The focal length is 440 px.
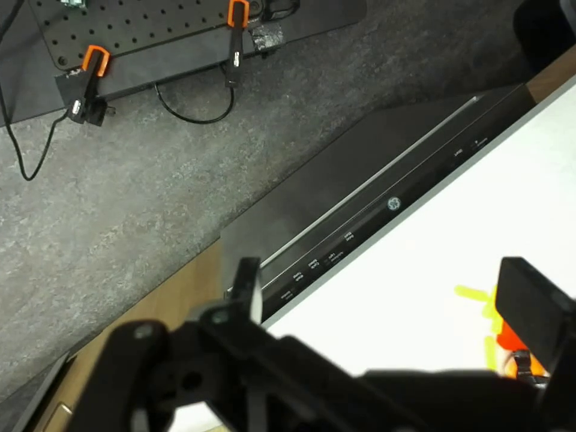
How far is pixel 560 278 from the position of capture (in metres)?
0.696

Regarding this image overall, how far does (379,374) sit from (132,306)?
1.472m

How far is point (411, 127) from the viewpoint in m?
0.884

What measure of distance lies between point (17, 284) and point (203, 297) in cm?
80.4

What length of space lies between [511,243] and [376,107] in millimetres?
881

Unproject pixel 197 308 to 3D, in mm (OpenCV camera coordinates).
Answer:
(-182, 187, 890)

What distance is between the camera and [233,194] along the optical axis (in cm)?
142.8

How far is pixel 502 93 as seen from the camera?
695 millimetres

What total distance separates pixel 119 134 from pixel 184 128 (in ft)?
0.633

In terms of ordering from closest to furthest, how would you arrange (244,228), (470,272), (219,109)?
(470,272) < (244,228) < (219,109)

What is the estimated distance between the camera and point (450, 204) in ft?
2.083

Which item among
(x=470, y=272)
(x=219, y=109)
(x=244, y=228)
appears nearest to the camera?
(x=470, y=272)

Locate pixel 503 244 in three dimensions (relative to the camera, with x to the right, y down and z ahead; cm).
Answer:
(32.6, 4.3, 66.3)

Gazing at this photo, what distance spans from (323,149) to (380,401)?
1.283m

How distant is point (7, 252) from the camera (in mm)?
1355

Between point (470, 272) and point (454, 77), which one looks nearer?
point (470, 272)

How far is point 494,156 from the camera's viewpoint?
2.075 ft

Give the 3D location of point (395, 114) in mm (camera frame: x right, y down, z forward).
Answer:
(264, -249, 1083)

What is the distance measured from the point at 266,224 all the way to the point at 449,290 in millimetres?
473

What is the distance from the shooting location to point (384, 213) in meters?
0.665

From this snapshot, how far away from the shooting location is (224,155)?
1400 millimetres

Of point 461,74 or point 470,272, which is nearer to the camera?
point 470,272

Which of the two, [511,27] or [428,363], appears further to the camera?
[511,27]
